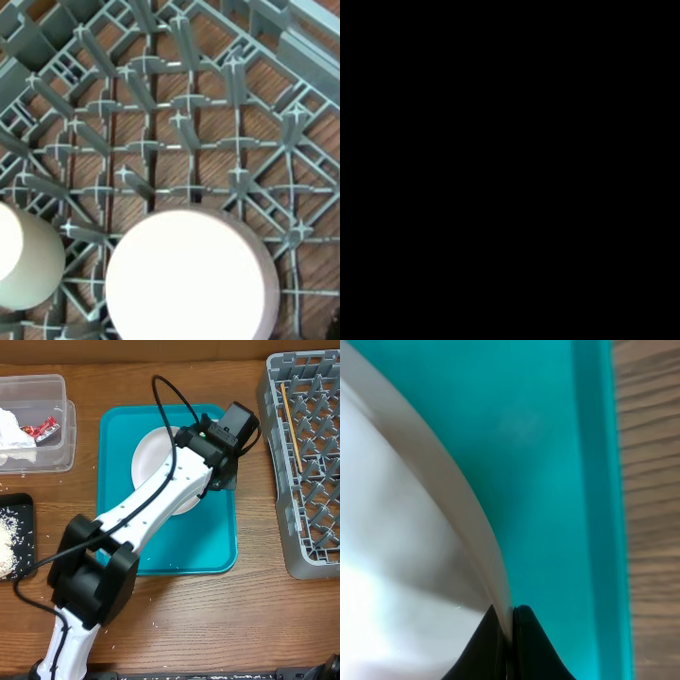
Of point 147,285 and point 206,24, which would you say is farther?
point 206,24

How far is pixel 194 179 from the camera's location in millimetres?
402

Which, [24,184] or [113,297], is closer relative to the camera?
[113,297]

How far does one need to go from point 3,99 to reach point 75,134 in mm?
73

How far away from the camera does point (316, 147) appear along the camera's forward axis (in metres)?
0.390

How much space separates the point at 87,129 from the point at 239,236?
0.171 metres

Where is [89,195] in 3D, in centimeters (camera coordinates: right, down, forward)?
(-6.9, 2.2, 41.3)

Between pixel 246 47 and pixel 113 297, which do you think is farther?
pixel 246 47

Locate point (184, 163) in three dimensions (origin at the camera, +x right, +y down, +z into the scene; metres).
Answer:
(0.010, -0.006, 0.407)

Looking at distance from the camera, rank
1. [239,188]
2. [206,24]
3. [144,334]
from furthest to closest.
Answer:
[206,24] → [239,188] → [144,334]

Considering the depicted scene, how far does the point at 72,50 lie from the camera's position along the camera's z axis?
1.420 feet

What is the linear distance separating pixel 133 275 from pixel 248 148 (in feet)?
0.485

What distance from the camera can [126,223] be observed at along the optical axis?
40.4cm

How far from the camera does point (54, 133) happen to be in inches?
16.90

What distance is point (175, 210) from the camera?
12.50 inches

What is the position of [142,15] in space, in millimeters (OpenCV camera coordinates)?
(-24, -131, 409)

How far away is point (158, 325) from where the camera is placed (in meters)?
0.305

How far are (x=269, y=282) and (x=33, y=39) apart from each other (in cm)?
26.5

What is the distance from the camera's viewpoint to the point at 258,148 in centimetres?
39.8

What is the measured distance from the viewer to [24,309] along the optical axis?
1.179 ft

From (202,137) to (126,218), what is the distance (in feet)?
0.301

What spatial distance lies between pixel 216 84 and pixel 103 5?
0.127 metres

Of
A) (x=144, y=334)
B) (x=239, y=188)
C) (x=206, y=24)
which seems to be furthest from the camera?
(x=206, y=24)
